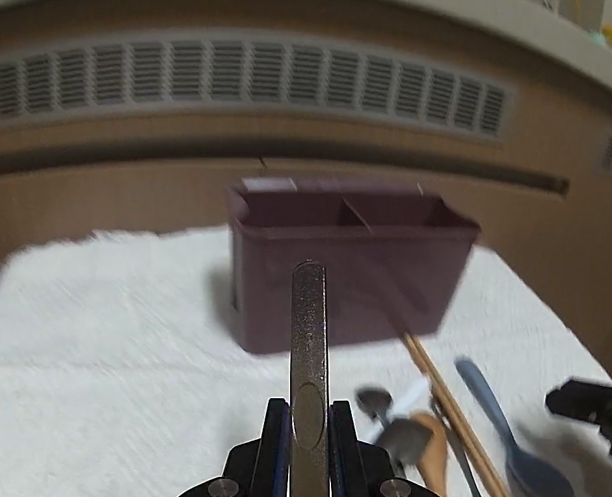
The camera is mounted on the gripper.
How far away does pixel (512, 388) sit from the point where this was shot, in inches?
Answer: Its depth is about 11.4 inches.
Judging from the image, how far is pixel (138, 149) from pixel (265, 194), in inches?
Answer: Estimated: 6.5 inches.
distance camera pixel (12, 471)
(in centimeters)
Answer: Close to 16.8 centimeters.
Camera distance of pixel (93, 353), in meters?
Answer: 0.267 meters from the camera.
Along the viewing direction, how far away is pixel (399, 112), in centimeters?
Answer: Roughly 40.8 centimeters.
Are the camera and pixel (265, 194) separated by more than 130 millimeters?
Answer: yes
